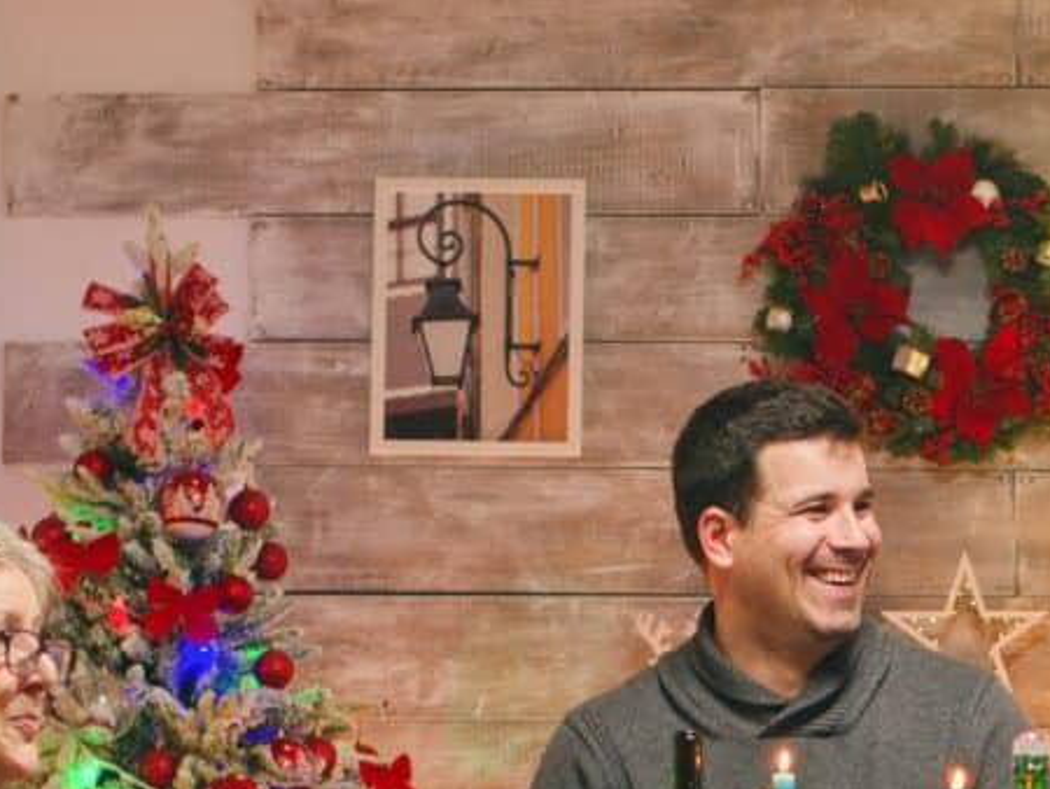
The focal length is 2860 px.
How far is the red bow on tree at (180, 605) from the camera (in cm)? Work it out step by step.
Edges: (142, 621), (216, 621)
Physical size ≈ 12.9 cm
Size in pixels = 216 - 142 = 74 px
Depth = focal length * physical size / size in pixels = 2860 * 12.9 / 74 = 498.6 cm
